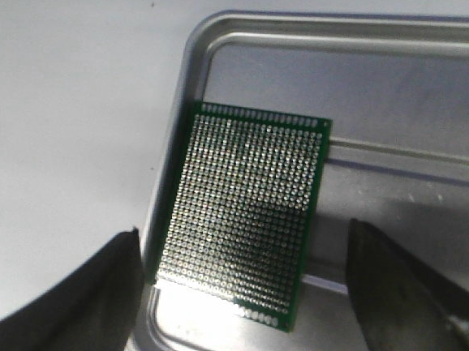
From the tips of the fingers, how far is it to the tray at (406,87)? Roughly is fine. Spell it out.
nine centimetres
